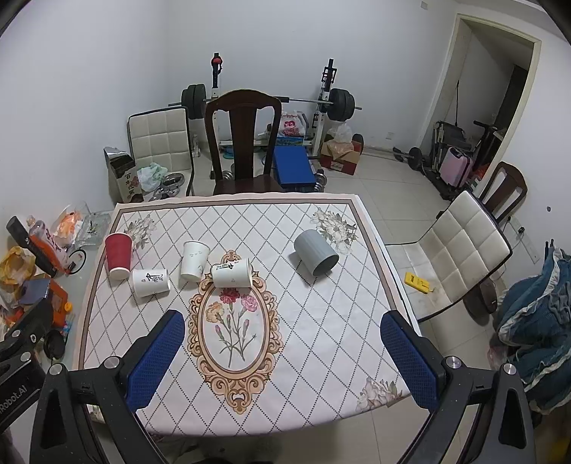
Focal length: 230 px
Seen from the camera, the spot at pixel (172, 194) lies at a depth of 47.8 in.
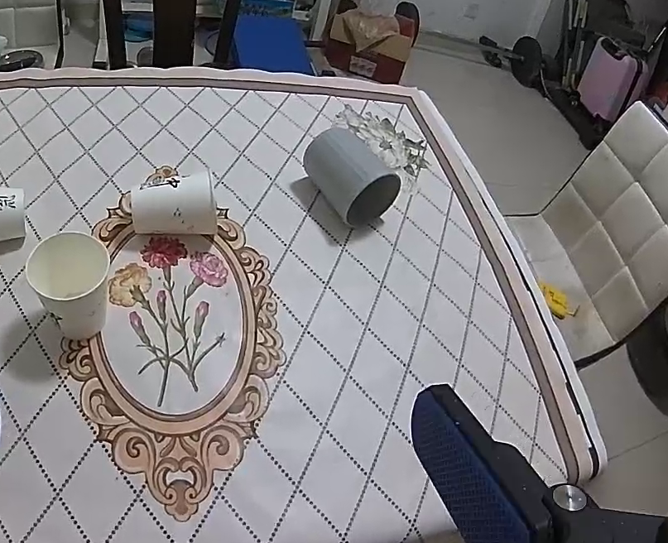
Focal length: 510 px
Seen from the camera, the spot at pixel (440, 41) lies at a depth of 110.0 in.
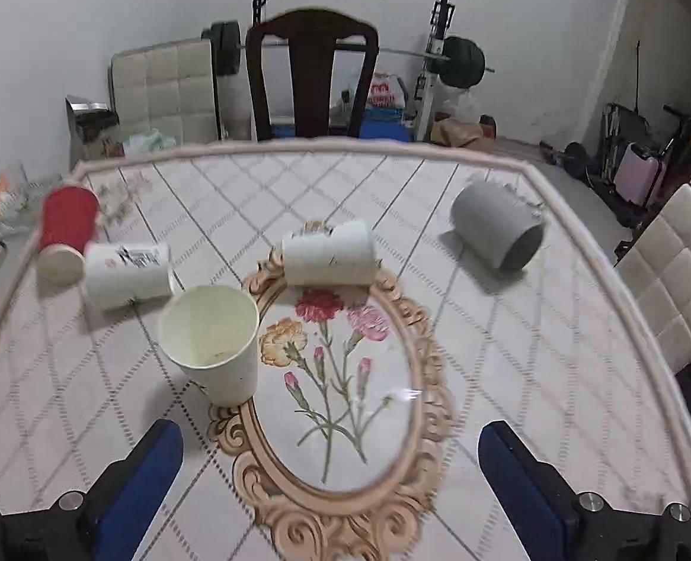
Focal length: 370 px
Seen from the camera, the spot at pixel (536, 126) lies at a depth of 96.6 in.
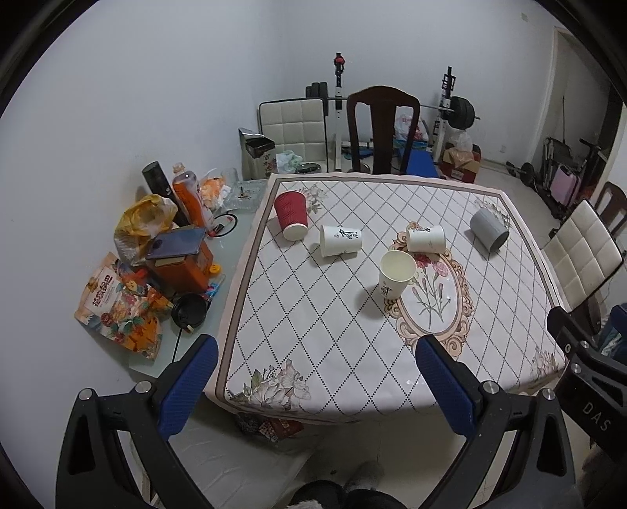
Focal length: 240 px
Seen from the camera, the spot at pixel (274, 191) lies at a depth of 29.5 in.
